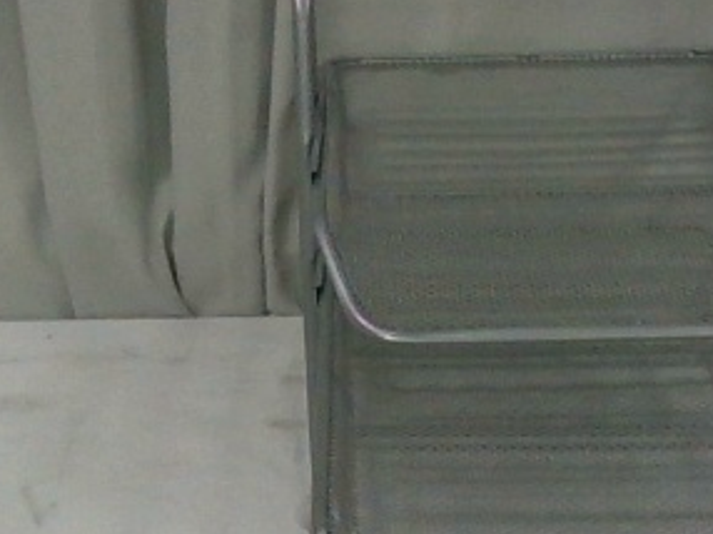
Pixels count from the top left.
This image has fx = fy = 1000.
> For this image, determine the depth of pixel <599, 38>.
65.0 centimetres.
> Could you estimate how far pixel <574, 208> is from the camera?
69.3 centimetres.
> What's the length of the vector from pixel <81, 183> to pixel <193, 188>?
7.5 centimetres.
